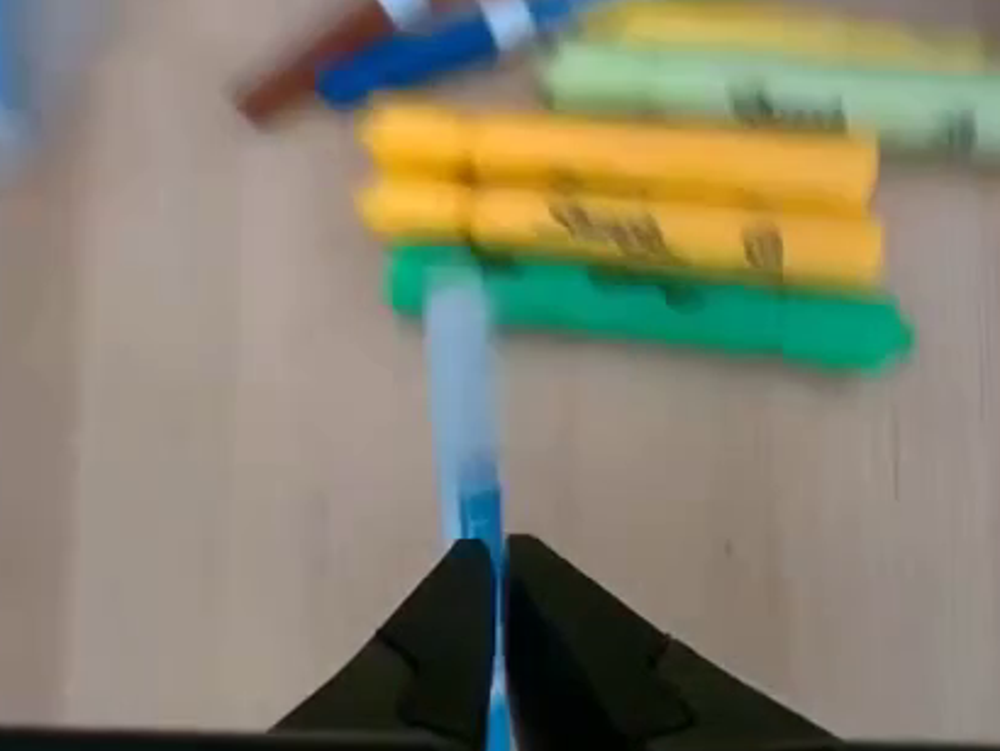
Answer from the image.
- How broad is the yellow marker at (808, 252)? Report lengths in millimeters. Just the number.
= 16
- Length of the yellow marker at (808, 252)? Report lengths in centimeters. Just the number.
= 12.4
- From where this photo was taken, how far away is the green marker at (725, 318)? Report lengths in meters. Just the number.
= 0.187
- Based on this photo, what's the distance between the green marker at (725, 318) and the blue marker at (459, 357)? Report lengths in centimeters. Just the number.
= 6.6
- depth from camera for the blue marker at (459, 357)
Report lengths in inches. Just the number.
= 8.3
